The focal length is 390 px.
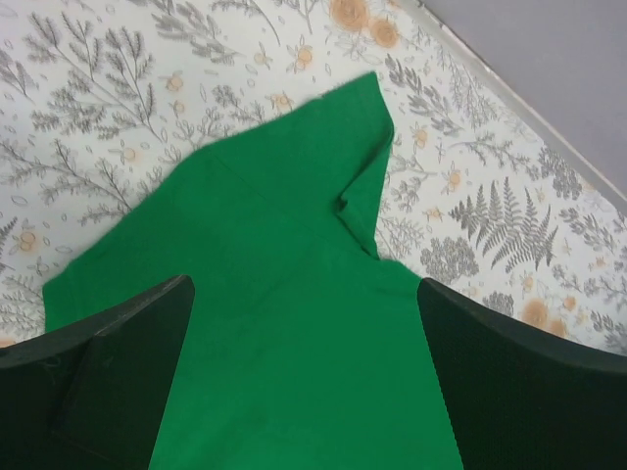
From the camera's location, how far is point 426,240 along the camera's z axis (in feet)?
1.272

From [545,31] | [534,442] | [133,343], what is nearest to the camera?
[534,442]

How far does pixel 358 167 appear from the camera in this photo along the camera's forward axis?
358mm

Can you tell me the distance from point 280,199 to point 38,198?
7.20 inches

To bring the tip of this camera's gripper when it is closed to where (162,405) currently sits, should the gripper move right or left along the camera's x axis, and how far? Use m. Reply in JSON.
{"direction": "left", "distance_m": 0.044}

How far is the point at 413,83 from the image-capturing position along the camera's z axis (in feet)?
1.241

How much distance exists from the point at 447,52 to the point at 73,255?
0.393 metres

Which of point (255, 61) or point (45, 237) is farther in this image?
point (255, 61)

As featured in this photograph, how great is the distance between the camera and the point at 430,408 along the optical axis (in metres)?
0.393

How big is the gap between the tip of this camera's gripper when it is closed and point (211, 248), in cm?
18.3

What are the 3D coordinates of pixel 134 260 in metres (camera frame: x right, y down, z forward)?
(-0.133, 0.017, 0.298)

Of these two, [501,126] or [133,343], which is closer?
[133,343]

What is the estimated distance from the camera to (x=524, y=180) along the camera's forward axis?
429 millimetres

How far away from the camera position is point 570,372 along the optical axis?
0.063 metres

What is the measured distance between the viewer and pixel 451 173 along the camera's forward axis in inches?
15.56

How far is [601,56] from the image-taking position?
348mm

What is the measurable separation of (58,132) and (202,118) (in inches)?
4.15

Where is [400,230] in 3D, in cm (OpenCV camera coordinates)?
(9.3, -0.8, 37.7)

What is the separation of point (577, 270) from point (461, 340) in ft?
1.491

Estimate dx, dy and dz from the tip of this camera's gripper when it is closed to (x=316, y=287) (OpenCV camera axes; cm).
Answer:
(1.1, 2.6, 19.6)

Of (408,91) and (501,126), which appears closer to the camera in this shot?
(408,91)

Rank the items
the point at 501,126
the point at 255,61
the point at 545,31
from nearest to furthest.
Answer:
the point at 255,61, the point at 545,31, the point at 501,126

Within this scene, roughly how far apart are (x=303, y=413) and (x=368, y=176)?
0.737 ft

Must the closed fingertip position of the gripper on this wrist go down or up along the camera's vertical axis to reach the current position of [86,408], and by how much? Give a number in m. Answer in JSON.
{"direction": "down", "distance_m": 0.018}

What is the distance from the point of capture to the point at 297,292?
1.116 feet

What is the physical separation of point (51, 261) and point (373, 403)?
30.4cm

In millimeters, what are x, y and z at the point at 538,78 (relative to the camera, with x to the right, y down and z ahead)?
(246, -169, 402)
